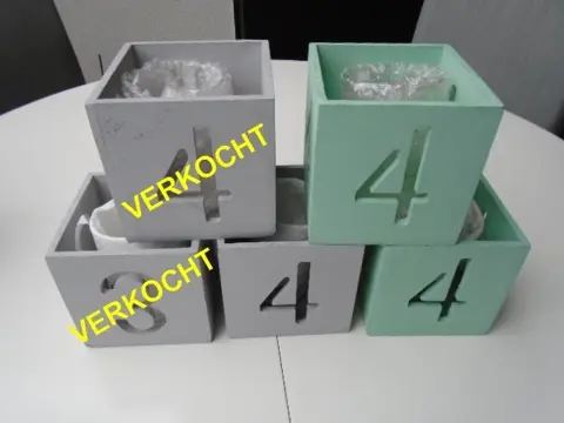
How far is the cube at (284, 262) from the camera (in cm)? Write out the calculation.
Edges: (292, 165), (292, 334)
Physical span ≈ 17.1 cm
Apparent span = 334 - 165 = 169 px
Focal length ≈ 420 px
Depth = focal length * physical span / apparent span = 420 * 17.1 / 169 = 42.5 cm
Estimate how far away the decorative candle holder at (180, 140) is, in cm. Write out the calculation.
Edges: (180, 42), (180, 240)
Physical span ≈ 16.6 cm
Apparent span = 240 - 42 = 198 px
Depth = focal length * physical span / apparent span = 420 * 16.6 / 198 = 35.2 cm
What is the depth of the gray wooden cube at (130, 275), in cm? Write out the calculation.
Edges: (102, 173), (102, 347)
Physical span ≈ 17.2 cm
Apparent span = 347 - 173 = 174 px
Depth = focal length * physical span / apparent span = 420 * 17.2 / 174 = 41.5 cm
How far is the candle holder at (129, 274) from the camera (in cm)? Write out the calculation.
Edges: (99, 173), (100, 347)
Physical span ≈ 17.2 cm
Apparent span = sqrt((100 - 99)^2 + (347 - 173)^2) = 174 px
Depth = focal length * physical span / apparent span = 420 * 17.2 / 174 = 41.5 cm
